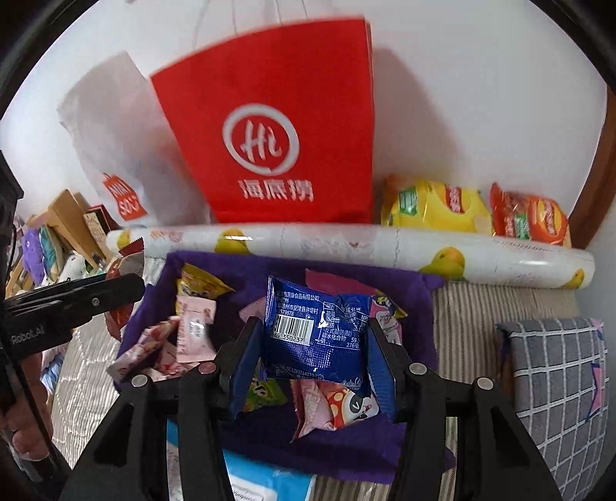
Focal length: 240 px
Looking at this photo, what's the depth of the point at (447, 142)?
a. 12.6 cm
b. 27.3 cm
b.
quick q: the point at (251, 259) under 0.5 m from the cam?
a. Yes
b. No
a.
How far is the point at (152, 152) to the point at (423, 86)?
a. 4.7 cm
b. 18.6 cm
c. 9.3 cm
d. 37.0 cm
d.
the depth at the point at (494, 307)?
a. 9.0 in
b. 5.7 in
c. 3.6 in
a.
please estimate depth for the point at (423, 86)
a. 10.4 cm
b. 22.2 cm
b.
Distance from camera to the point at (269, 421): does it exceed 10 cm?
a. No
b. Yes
b.
